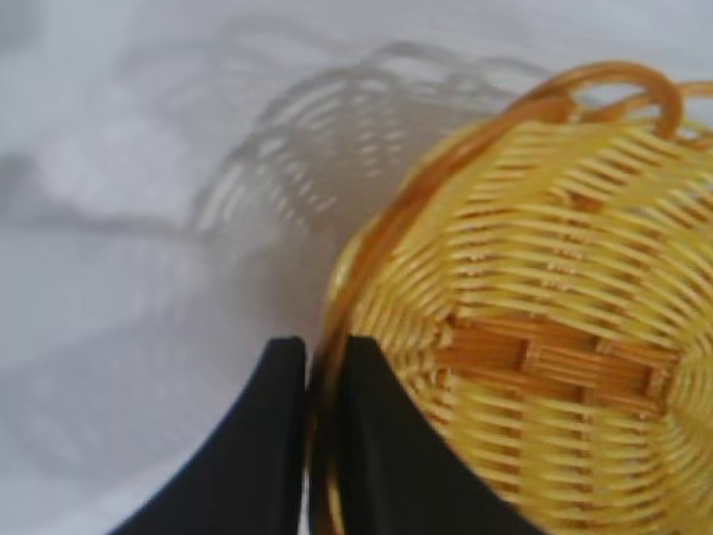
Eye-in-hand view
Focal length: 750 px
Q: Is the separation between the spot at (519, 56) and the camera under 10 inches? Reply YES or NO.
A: YES
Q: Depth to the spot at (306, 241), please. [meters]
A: About 0.181 meters
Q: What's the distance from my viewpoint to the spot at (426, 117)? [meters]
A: About 0.197 meters
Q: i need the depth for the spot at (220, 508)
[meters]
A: About 0.075 meters
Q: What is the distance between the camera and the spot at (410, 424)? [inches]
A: About 3.7 inches
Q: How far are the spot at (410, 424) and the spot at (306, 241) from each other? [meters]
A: About 0.092 meters
